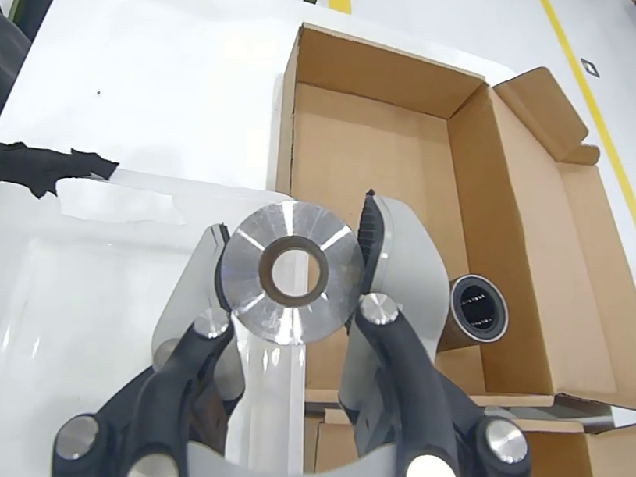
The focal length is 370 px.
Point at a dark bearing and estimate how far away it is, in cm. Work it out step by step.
Pixel: (476, 314)
Endpoints: (470, 345), (485, 278)
Size in the image = sqrt((485 - 470)**2 + (345 - 278)**2) = 69 px
Real size ~ 5.3 cm
Distance = focal length * real size / size in the image = 370 * 5.3 / 69 = 28.4 cm
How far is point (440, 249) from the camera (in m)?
0.37
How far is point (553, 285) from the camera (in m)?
0.34
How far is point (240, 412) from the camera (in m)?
0.27
